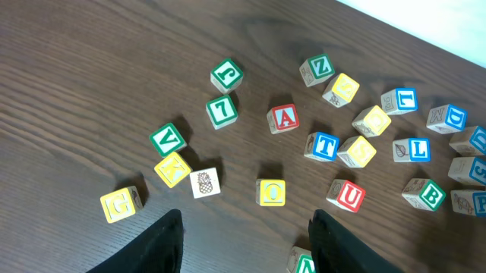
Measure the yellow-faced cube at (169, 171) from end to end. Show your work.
Physical size ≈ 3.1 cm
Edge pixels: (162, 178), (184, 160)
Size in pixels = sqrt((184 - 162)^2 + (178 - 160)^2) = 28 px
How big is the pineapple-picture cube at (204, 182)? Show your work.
Physical size ≈ 3.0 cm
Edge pixels: (191, 185), (218, 180)
Size in pixels = sqrt((218 - 191)^2 + (185 - 180)^2) = 27 px
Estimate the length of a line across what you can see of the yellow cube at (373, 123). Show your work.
Physical size ≈ 3.7 cm
Edge pixels: (361, 112), (382, 132)
Size in pixels = sqrt((382 - 361)^2 + (132 - 112)^2) = 29 px
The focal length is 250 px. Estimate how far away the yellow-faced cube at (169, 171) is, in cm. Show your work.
Depth = focal length * physical size / size in pixels = 250 * 3.1 / 28 = 27.7 cm
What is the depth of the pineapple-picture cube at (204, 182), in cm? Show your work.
Depth = focal length * physical size / size in pixels = 250 * 3.0 / 27 = 27.8 cm
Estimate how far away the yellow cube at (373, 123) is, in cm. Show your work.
Depth = focal length * physical size / size in pixels = 250 * 3.7 / 29 = 31.9 cm
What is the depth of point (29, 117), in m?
0.292
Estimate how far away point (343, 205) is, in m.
0.298
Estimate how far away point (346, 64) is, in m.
0.356
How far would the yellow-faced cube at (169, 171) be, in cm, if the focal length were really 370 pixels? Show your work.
Depth = focal length * physical size / size in pixels = 370 * 3.1 / 28 = 41.0 cm
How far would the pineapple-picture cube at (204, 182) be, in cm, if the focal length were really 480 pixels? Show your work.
Depth = focal length * physical size / size in pixels = 480 * 3.0 / 27 = 53.3 cm
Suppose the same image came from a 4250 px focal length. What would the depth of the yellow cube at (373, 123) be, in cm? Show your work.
Depth = focal length * physical size / size in pixels = 4250 * 3.7 / 29 = 542.2 cm
